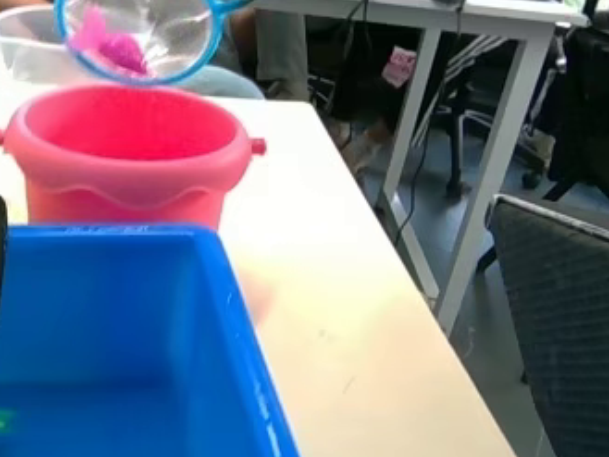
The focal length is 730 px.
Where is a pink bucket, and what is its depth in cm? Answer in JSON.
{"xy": [117, 139], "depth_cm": 38.4}
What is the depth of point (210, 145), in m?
0.372
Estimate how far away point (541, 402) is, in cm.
8.7
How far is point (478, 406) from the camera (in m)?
0.347
